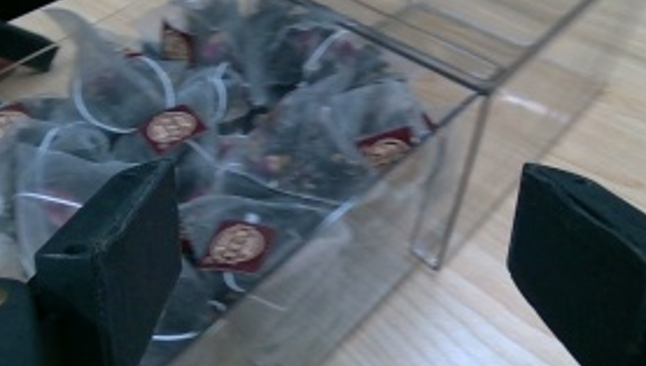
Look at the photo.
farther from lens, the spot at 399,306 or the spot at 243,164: spot at 399,306
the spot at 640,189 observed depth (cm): 27.7
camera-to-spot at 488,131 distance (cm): 18.8
